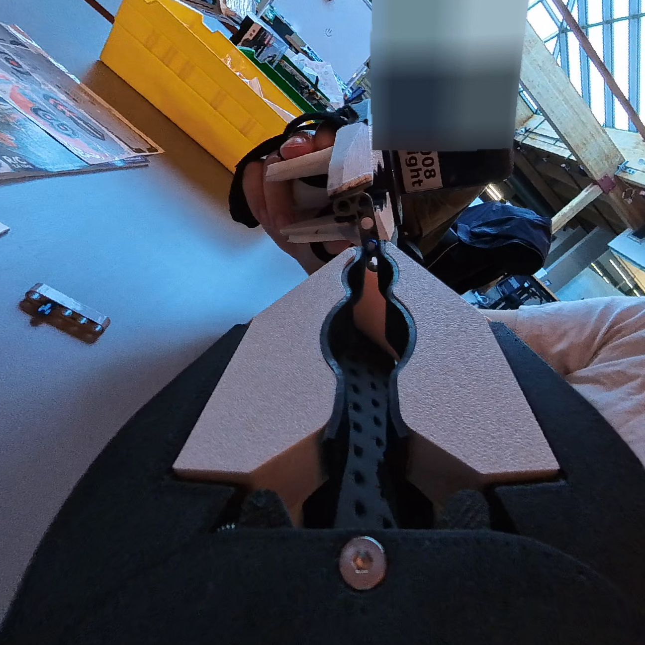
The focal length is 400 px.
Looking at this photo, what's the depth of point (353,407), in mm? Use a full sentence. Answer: Relative to the camera, point (353,407) sits at a depth of 322 mm.
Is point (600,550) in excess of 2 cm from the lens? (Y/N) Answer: Y
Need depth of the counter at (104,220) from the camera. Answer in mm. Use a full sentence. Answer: Measured from the camera, the counter at (104,220) is 308 mm away.
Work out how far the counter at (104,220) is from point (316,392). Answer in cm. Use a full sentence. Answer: Measured point to point, the counter at (104,220) and point (316,392) are 28.9 cm apart.
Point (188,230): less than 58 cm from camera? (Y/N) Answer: Y
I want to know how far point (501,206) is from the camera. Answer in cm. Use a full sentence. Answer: From the lens, point (501,206) is about 144.3 cm away.
